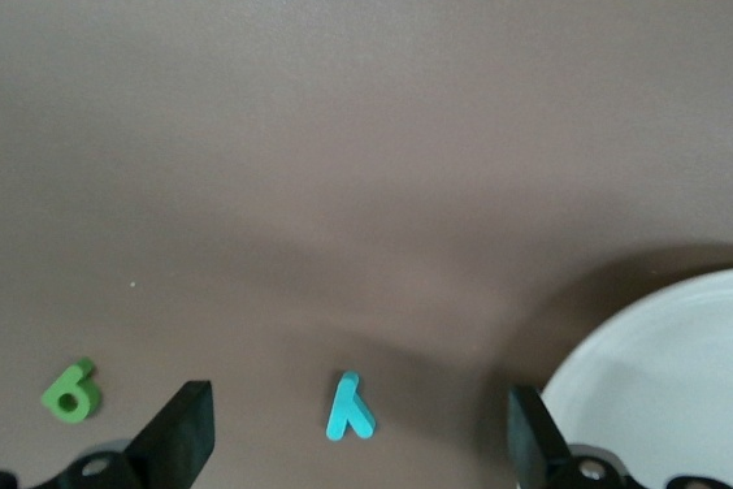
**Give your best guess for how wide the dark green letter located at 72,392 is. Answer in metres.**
0.027 metres.

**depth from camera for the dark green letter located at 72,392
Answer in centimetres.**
25.8 centimetres.

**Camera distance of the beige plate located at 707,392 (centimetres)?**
22.7 centimetres.

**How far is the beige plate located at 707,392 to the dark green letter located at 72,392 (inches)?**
12.3 inches.

